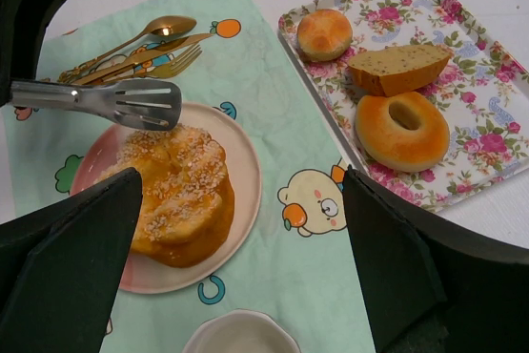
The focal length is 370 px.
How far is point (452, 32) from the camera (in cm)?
45.0
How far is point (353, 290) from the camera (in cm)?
33.9
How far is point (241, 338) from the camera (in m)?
0.242
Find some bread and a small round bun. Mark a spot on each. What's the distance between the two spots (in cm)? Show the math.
Bread: pixel (402, 130), depth ≈ 36.2 cm
Small round bun: pixel (324, 31), depth ≈ 42.9 cm
Gap across the image ≈ 13.2 cm
Depth gap = 42.9 - 36.2 = 6.7 cm
Distance = √(gap across the image² + depth gap²) = √(13.2² + 6.7²) = 14.8 cm
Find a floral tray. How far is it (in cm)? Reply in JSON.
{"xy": [503, 120], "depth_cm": 39.2}
